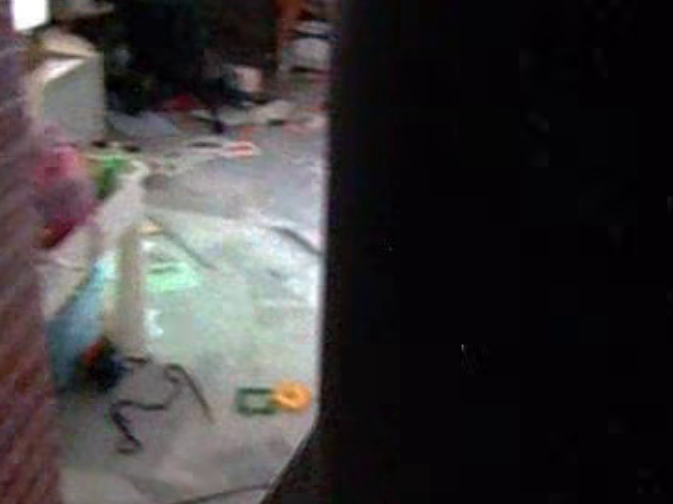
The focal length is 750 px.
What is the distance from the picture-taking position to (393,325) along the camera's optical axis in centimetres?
5.1

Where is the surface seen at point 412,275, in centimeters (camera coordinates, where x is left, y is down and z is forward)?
(-0.5, 0.2, 4.8)

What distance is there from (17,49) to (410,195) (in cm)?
84.1

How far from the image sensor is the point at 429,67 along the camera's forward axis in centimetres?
4.4

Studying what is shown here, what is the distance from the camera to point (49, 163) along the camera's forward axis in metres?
1.070

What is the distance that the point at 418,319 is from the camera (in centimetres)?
5.1

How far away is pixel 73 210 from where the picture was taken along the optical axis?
109.6 cm

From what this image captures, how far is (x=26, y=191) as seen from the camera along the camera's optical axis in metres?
0.850

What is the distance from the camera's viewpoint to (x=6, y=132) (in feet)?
2.582

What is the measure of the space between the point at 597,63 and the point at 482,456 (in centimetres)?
2.8

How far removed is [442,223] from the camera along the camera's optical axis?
0.046 meters

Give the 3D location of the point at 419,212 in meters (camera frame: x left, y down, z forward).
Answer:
(-0.005, -0.002, 0.046)

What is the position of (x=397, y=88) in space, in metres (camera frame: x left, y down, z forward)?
(-0.004, -0.010, 0.045)

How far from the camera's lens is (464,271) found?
5.0 cm

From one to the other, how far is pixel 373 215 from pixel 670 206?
2.0cm

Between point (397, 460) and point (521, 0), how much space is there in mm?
32
